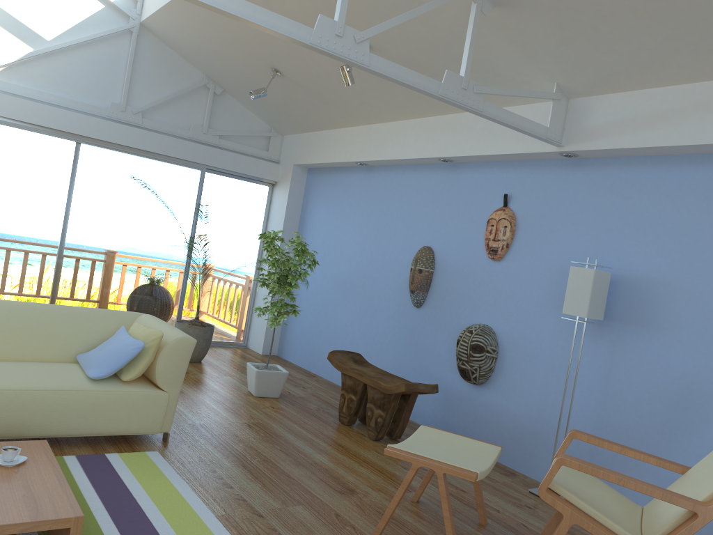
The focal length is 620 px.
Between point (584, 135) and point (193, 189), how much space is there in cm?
429

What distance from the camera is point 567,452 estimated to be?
400 cm

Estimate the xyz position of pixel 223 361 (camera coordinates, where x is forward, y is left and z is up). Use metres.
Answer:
(6.33, 1.37, -0.96)

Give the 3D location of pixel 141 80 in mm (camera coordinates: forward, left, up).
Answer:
(6353, 2210, 1923)

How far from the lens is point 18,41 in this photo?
5.69 meters

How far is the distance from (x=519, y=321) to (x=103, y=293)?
4.22m

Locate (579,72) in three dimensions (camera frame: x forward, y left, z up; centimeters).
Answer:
(380, -137, 120)

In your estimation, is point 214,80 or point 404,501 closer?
point 404,501

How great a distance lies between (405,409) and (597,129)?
229 cm

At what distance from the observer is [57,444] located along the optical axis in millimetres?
3366

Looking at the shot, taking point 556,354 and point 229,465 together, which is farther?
point 556,354

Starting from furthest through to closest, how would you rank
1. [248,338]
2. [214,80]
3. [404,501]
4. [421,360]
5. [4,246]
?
[248,338] → [214,80] → [4,246] → [421,360] → [404,501]

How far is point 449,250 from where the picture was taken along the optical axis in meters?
5.11

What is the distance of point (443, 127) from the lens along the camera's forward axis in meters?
5.06

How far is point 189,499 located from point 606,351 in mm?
2603

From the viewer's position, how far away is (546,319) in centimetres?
426

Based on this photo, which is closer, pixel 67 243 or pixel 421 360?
pixel 421 360

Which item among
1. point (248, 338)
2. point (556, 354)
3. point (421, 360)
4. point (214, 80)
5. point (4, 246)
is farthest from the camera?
point (248, 338)

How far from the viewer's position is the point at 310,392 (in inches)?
221

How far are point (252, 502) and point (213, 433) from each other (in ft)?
3.40

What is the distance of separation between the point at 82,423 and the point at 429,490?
1.99 m

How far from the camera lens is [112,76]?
6188 mm

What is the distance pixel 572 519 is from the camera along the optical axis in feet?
8.34
